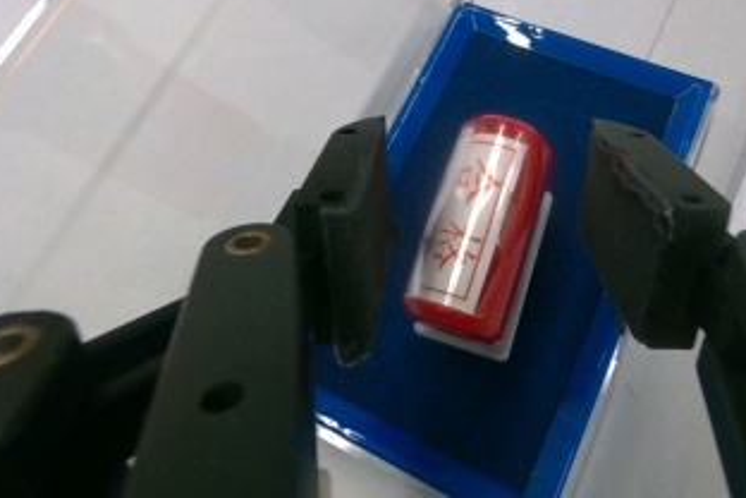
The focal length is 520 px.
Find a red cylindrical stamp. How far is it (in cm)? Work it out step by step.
Pixel: (479, 231)
Opposite edges: (448, 334), (511, 118)
Apparent span = sqrt((511 - 448)^2 + (334 - 118)^2) = 225 px
Actual span ≈ 5.0 cm
Depth = focal length * actual span / apparent span = 520 * 5.0 / 225 = 11.6 cm
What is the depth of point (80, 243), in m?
0.17
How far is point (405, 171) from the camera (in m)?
0.15
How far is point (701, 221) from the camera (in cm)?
7.7
